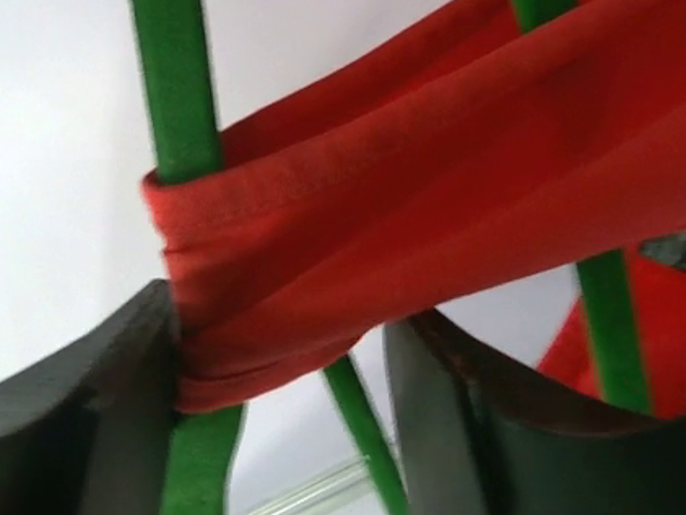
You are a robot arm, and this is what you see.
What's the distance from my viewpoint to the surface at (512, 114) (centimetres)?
about 11.2 cm
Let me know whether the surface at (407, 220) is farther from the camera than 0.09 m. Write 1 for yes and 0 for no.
1
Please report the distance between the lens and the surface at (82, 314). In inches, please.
about 25.1 in
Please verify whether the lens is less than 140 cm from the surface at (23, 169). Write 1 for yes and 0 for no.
1
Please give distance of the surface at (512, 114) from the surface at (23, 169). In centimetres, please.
about 57.2 cm
